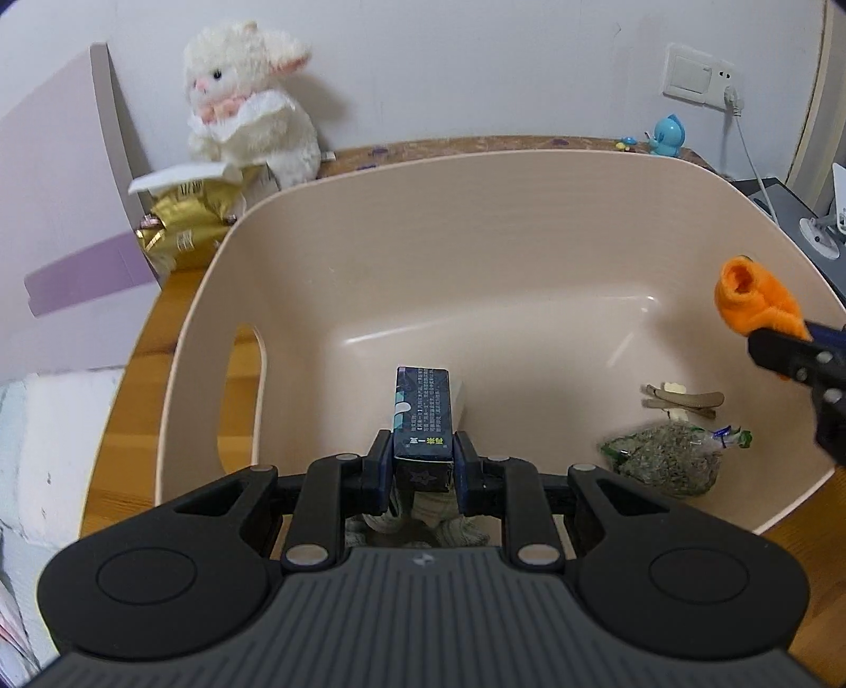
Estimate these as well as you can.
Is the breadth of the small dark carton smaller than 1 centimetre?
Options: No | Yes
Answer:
No
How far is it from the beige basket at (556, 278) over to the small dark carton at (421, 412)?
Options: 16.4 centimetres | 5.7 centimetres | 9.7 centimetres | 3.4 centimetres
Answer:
16.4 centimetres
